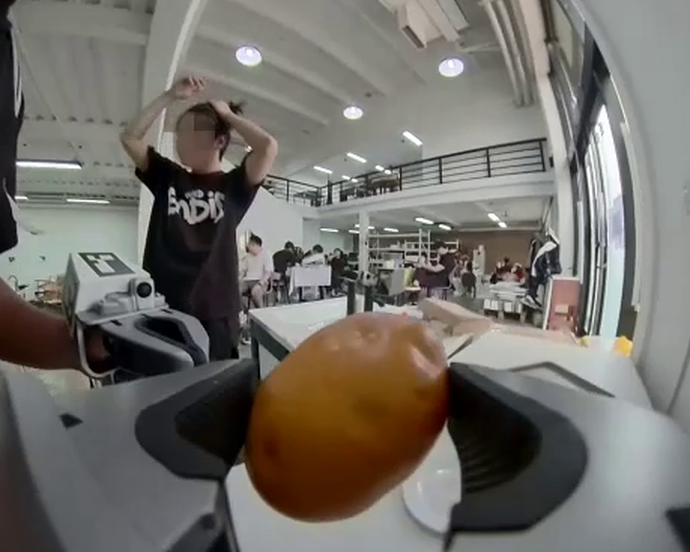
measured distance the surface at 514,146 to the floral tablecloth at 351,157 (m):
not in the image
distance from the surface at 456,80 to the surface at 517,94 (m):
1.58
